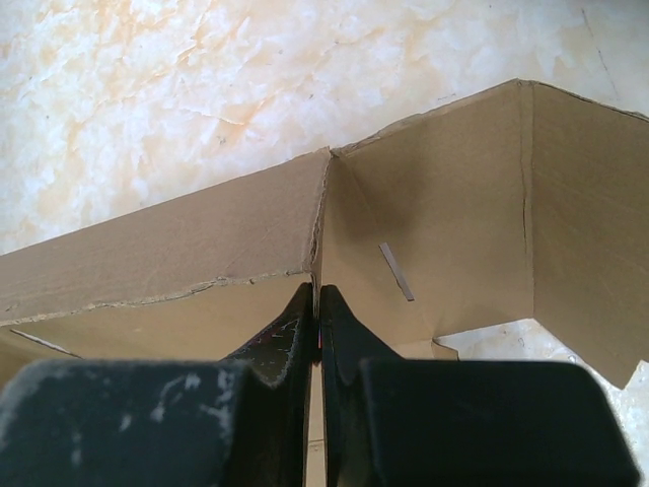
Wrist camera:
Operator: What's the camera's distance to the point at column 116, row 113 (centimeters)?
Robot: 39.0 centimeters, roughly.
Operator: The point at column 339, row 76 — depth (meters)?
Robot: Looks like 0.311 meters.
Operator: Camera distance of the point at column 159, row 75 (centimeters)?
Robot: About 37.5 centimeters.
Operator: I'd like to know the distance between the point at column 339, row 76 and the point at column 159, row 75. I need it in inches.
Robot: The distance is about 7.2 inches.
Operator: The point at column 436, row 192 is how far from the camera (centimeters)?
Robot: About 19.5 centimeters from the camera.
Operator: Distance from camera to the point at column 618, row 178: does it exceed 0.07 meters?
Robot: Yes
